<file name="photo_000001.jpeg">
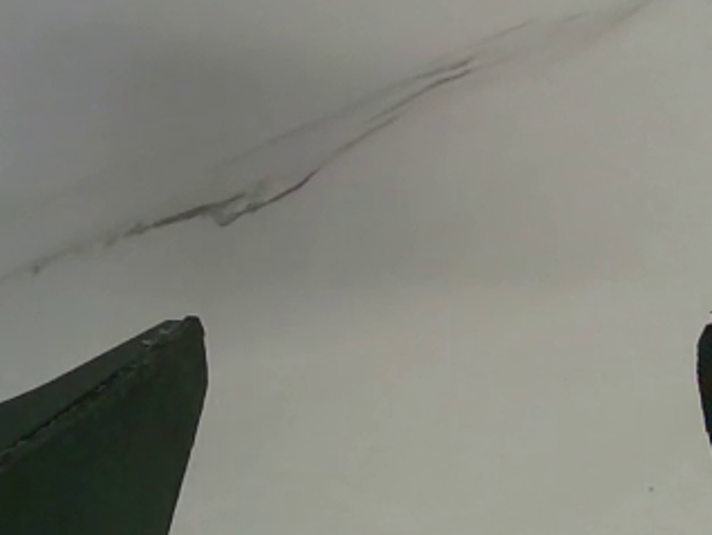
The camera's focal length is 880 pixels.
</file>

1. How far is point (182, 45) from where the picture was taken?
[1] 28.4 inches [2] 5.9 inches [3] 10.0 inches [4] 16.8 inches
[3]
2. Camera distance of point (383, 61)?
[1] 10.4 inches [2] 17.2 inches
[1]
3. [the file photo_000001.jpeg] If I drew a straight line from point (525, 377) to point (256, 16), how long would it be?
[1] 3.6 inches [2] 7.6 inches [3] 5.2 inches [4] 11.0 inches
[3]
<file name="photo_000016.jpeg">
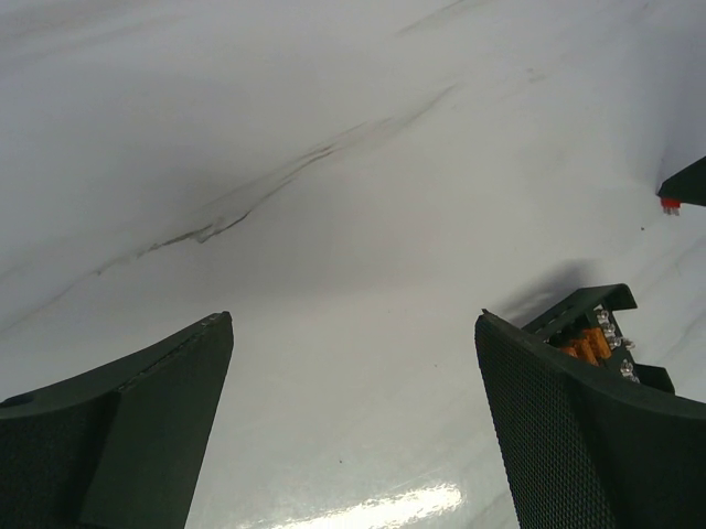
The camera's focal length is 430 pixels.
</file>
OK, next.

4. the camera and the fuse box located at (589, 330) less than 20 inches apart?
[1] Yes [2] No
[1]
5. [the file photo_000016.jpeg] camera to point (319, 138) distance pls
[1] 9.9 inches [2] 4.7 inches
[1]
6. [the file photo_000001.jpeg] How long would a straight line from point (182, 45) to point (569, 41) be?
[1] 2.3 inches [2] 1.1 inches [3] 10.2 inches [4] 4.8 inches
[4]
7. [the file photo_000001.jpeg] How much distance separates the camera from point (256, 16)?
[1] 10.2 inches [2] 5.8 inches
[1]
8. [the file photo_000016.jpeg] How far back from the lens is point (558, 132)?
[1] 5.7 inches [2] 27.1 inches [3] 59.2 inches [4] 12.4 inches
[4]
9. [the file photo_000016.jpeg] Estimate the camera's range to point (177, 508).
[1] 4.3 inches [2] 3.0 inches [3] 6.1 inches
[1]
